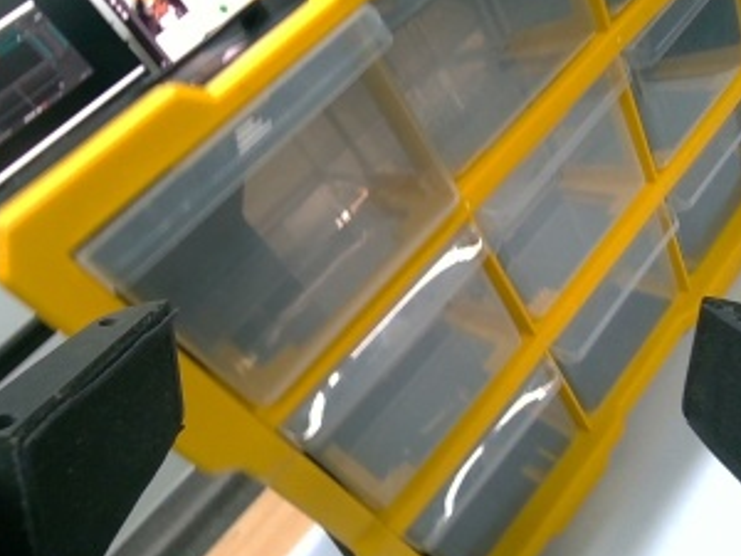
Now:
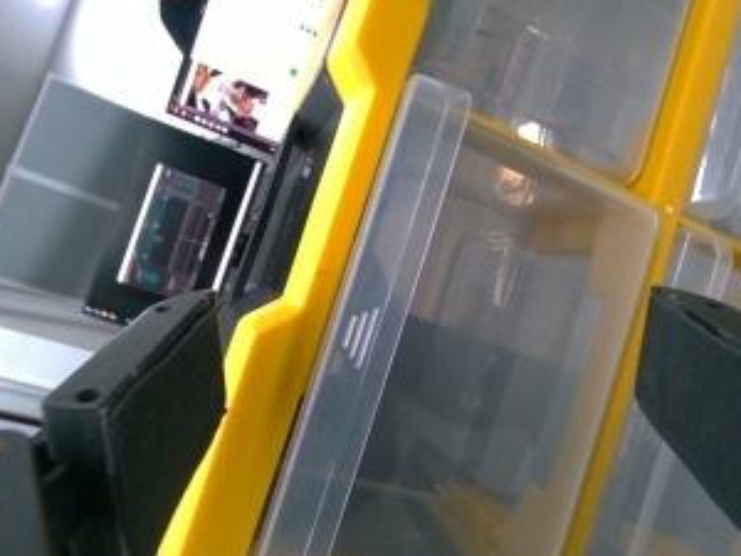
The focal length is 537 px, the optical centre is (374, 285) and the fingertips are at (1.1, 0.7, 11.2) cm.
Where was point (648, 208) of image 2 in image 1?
[457, 196]
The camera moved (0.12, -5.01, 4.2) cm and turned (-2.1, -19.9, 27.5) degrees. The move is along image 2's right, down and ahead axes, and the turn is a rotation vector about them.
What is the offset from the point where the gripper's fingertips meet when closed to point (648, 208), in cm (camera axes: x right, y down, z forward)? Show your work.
In image 1: (457, 196)
Lens distortion: small
With the camera's turn undone = (457, 196) rotated by (2.1, 19.9, -27.5) degrees = (596, 86)
Shift in y = 86 - 208 = -122 px
Pixels from centre = 86 - 285 = -199 px
Depth = (focal length · move down - pixels from centre · move ahead) / shift = (537 · (-5.01) - (-199) · 4.2) / (-122) = (-2690.37 - (-835.8)) / (-122) = -1854.57 / (-122) = 15.2 cm
Right of the camera = (x - centre x) · depth / focal length = (648 - 374) · 15.2 / 537 = 7.8 cm
Down from the camera = (y - centre y) · depth / focal length = (208 - 285) · 15.2 / 537 = -2.2 cm
Offset = (right, down, depth) - fingertips = (7.8, -2.2, 15.2) - (1.1, 0.7, 11.2) = (6.7, -2.9, 4.0) cm
If I closed now, would that point be between the fingertips? no
